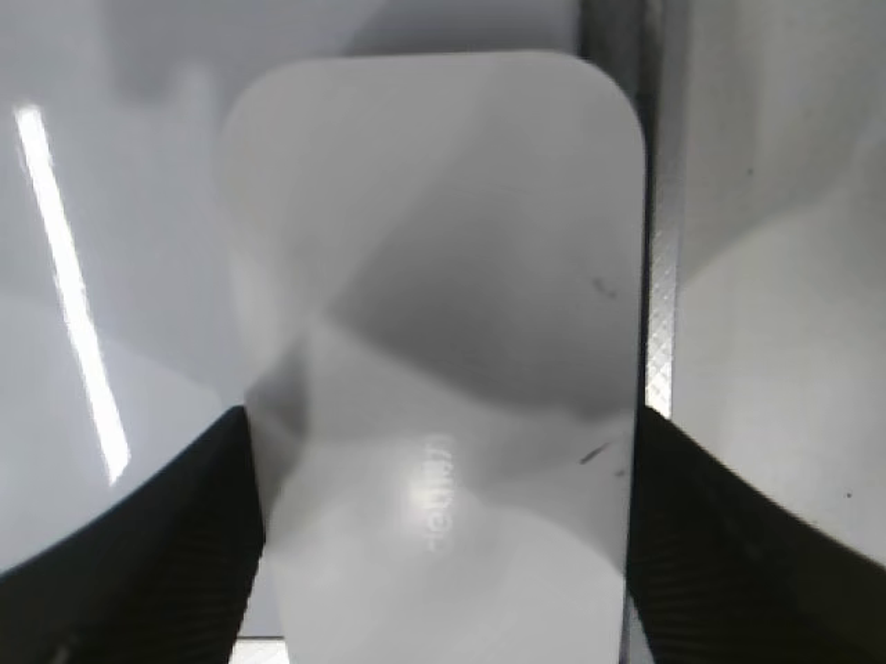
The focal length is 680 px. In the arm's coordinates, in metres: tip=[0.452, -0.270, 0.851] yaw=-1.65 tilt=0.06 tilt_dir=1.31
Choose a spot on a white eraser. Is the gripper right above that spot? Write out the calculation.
White eraser: at (436, 347)
Going straight down, the gripper lands at: (439, 449)
Error right in the picture ~ 0.000 m
Error up in the picture ~ 0.024 m
Picture right, in the arm's axes = (cos(yaw), sin(yaw)) = (cos(-1.65), sin(-1.65)) = (-0.079, -0.997)
Picture up, in the arm's axes = (-sin(yaw), cos(yaw)) = (0.997, -0.079)
Move = error right * picture right + error up * picture up = 0.000 * (-0.079, -0.997) + 0.024 * (0.997, -0.079) = (0.024, -0.002) m
New position = tip + move = (0.452, -0.270) + (0.024, -0.002) = (0.476, -0.272) m
Length of the move = sqrt(0.024**2 + (-0.002)**2) = 0.024 m
Lined up (within 0.02 m)? 0.024 >= 0.02, so no
